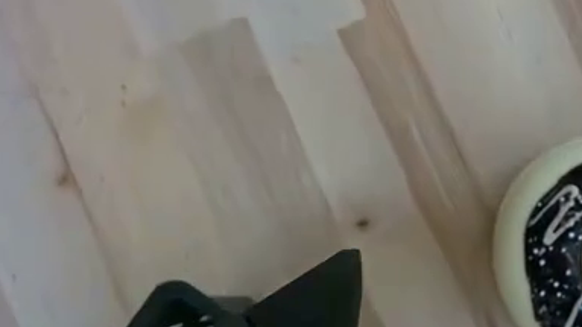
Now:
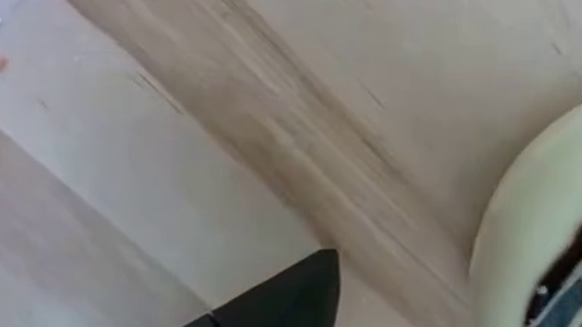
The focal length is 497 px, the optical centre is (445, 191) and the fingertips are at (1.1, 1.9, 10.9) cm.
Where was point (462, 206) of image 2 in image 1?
[497, 188]
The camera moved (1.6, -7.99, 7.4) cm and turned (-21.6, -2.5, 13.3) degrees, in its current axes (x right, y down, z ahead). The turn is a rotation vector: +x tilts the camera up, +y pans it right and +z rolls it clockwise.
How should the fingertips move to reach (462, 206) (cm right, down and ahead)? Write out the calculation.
Same point in image 1: (497, 188)
Lens distortion: small
With the camera's turn undone = (497, 188) rotated by (21.6, 2.5, -13.3) degrees = (499, -24)
Shift in y = -24 - 206 = -230 px
Pixels from centre = -24 - 191 = -215 px
Depth = (focal length * move down - pixels from centre * move ahead) / shift = (497 * (-7.99) - (-215) * 7.4) / (-230) = (-3971.03 - (-1591)) / (-230) = -2380.03 / (-230) = 10.3 cm
Right of the camera = (x - centre x) * depth / focal length = (462 - 445) * 10.3 / 497 = 0.4 cm
Down from the camera = (y - centre y) * depth / focal length = (206 - 191) * 10.3 / 497 = 0.3 cm
Offset = (right, down, depth) - fingertips = (0.4, 0.3, 10.3) - (1.1, 1.9, 10.9) = (-0.7, -1.6, -0.6) cm
Between the fingers? maybe
